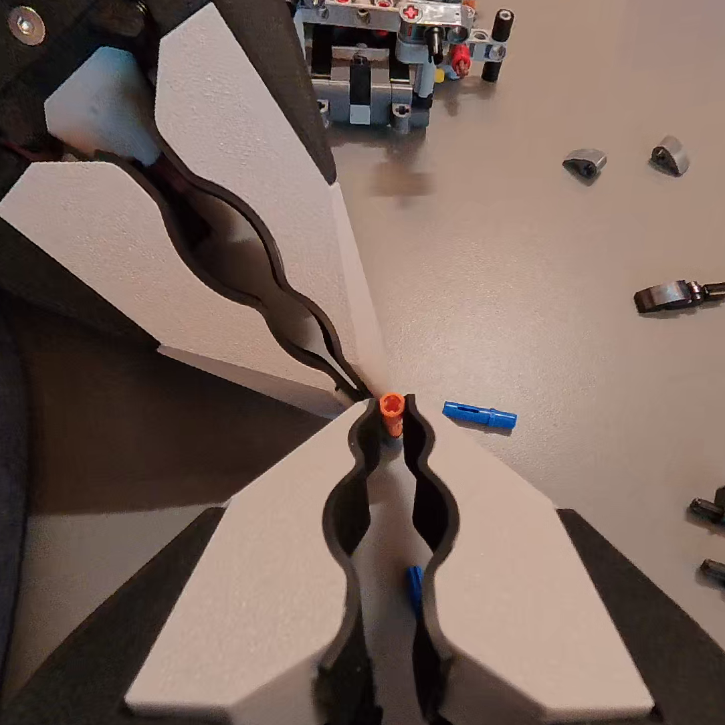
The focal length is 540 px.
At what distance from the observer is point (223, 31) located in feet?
0.420

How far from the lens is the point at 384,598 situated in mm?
147

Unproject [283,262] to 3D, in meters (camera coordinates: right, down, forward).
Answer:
(-0.019, -0.022, 0.139)

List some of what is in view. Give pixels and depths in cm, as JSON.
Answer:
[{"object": "grey worktop", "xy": [618, 439], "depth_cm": 17.2}, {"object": "small orange plastic pin", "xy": [390, 413], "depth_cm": 13.7}]

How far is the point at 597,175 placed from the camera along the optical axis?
22.9 centimetres

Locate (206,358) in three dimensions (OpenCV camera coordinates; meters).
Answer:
(-0.038, 0.001, 0.139)

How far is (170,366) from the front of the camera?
0.188 metres

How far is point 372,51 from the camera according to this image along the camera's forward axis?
249 millimetres

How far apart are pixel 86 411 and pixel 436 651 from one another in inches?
6.04

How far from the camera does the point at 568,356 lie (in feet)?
0.616

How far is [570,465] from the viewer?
167mm

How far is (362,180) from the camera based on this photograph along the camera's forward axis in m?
0.229
